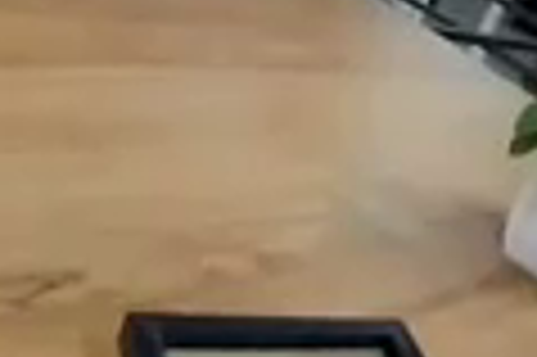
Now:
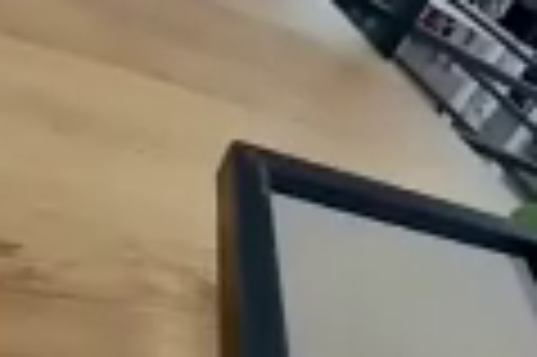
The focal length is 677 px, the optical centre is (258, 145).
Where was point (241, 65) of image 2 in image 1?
[220, 26]
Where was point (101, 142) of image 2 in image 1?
[121, 145]
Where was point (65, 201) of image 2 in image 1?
[109, 213]
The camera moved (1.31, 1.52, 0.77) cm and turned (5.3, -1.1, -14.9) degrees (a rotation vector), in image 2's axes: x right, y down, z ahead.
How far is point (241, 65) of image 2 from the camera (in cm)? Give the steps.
Same point in image 1: (220, 26)
Lens distortion: small
With the camera's turn undone = (220, 26) rotated by (-5.3, 1.1, 14.9) degrees = (257, 85)
Disparity in y = 85 - 65 = 20 px
Pixels from centre = 85 - 145 = -60 px
Depth = (focal length * move down - pixels from centre * move ahead) / disparity = (677 * 1.52 - (-60) * 0.77) / 20 = (1029.04 - (-46.2)) / 20 = 1075.24 / 20 = 53.8 cm
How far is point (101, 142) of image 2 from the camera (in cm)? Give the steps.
Same point in image 1: (121, 145)
Lens distortion: small
With the camera's turn undone = (121, 145) rotated by (-5.3, 1.1, 14.9) degrees = (131, 173)
Disparity in y = 173 - 142 = 31 px
Pixels from centre = 173 - 145 = 28 px
Depth = (focal length * move down - pixels from centre * move ahead) / disparity = (677 * 1.52 - 28 * 0.77) / 31 = (1029.04 - 21.56) / 31 = 1007.48 / 31 = 32.5 cm
